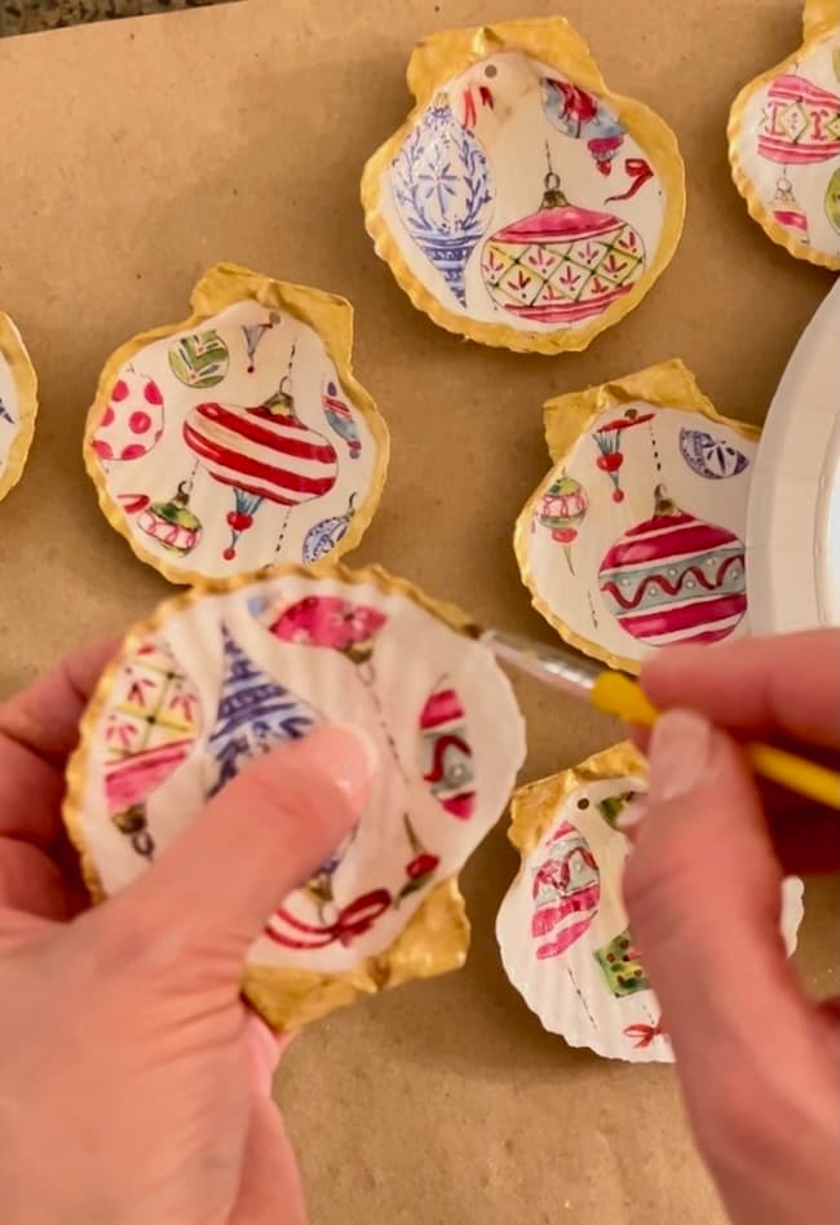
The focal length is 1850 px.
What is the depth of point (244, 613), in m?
0.327
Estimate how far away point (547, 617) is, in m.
0.431
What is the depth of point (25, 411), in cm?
44.4
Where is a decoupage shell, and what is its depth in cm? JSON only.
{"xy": [278, 697], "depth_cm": 32.5}
